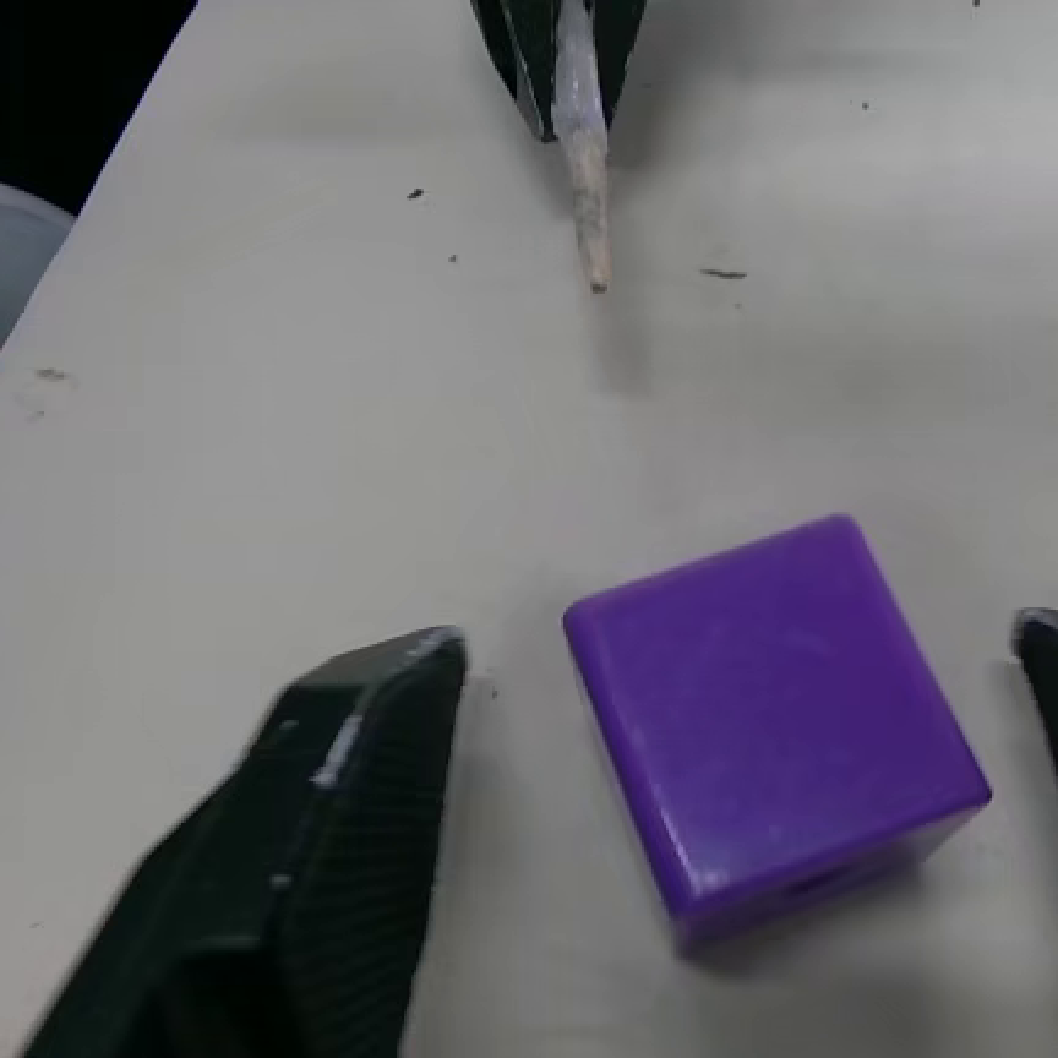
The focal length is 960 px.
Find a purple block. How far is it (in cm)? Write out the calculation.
Location: (784, 740)
Edge pixels: (621, 780), (925, 662)
Size in pixels = √((925 - 621)² + (780 - 662)²) = 326 px
Real size ≈ 2.8 cm
Depth = focal length × real size / size in pixels = 960 × 2.8 / 326 = 8.2 cm
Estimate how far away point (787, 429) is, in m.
0.12
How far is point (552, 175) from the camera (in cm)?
14.0
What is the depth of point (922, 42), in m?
0.15
